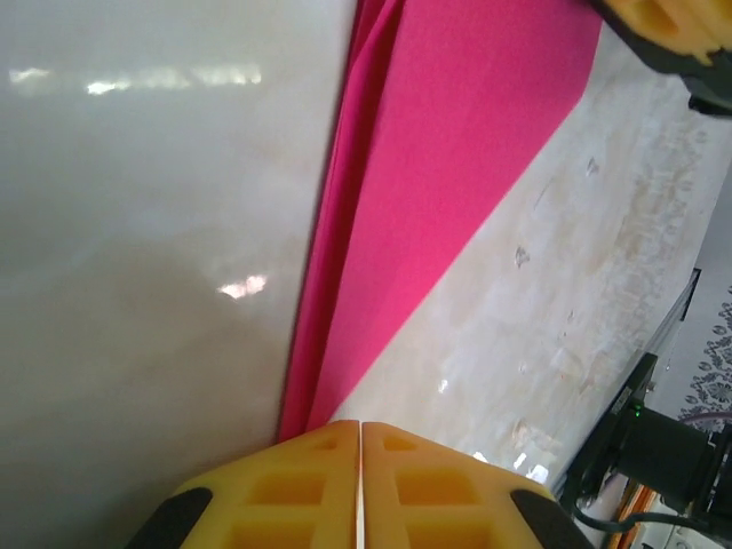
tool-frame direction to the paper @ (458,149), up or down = Up
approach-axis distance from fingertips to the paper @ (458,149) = 3.1 centimetres
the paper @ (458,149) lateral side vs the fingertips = Right
